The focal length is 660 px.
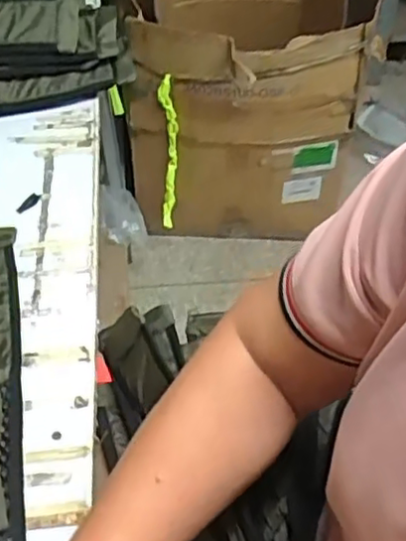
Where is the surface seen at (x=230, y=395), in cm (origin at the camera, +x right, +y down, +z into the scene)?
(1.7, 7.6, 40.2)

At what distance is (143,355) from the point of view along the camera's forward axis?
0.565m

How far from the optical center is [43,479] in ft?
1.692

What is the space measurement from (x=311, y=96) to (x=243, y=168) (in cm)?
22.2

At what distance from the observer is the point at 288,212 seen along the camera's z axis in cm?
158.3

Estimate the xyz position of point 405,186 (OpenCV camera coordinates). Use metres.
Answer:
(0.095, -0.039, 0.311)

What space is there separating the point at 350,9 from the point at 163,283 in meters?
0.738

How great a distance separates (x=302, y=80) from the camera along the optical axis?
1.253 m

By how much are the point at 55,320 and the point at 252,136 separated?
33.60 inches

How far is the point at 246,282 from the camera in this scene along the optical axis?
1.595 meters

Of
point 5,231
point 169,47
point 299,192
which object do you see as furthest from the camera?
point 299,192

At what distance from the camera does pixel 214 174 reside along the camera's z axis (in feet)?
4.690

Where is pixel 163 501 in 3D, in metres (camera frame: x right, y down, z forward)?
(-0.024, 0.137, 0.393)

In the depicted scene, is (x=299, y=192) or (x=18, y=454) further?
(x=299, y=192)

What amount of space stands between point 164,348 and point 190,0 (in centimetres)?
138.1

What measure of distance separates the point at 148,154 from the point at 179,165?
0.264 feet

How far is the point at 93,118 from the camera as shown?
0.790 meters

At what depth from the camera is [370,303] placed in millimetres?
330

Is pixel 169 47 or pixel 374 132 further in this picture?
pixel 374 132

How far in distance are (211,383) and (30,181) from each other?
0.406 meters

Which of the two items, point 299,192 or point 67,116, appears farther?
point 299,192

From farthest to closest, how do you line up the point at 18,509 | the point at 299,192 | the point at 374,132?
the point at 374,132 → the point at 299,192 → the point at 18,509

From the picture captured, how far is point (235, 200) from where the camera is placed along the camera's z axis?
4.924 ft
